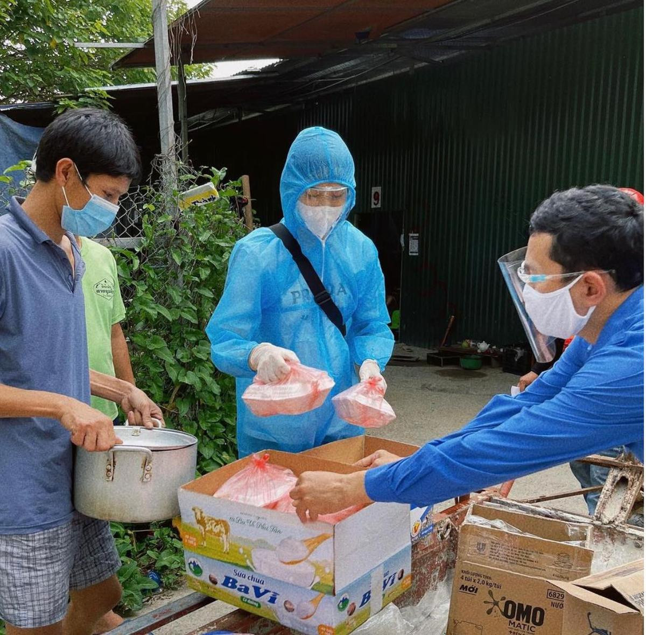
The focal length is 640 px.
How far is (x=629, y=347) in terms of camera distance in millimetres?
1420

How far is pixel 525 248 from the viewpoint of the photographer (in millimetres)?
1809

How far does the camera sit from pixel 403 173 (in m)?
10.4

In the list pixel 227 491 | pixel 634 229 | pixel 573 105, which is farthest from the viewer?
pixel 573 105

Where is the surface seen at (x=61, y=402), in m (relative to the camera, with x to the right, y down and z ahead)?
(-0.64, 0.21, 1.58)

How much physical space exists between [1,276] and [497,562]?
5.50 feet

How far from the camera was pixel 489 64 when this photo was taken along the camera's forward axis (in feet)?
29.0

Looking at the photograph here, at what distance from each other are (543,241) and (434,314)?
867 centimetres

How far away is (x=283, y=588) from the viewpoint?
1.59 meters

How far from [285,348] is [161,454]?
0.65 m

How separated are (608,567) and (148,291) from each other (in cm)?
271

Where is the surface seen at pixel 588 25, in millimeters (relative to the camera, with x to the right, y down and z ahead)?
(3136, -3451, 7609)

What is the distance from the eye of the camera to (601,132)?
25.1 ft

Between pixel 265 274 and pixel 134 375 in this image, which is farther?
pixel 134 375

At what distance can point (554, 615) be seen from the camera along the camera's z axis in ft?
5.89

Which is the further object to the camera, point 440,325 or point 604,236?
point 440,325

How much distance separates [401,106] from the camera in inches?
404

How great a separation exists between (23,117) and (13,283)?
8073mm

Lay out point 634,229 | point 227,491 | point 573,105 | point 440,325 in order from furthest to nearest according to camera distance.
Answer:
point 440,325 > point 573,105 > point 227,491 > point 634,229

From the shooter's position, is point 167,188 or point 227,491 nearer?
point 227,491

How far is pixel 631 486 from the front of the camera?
255 cm

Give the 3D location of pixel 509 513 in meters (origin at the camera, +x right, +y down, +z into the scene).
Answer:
(0.67, 0.70, 2.30)

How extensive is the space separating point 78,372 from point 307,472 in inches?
28.1
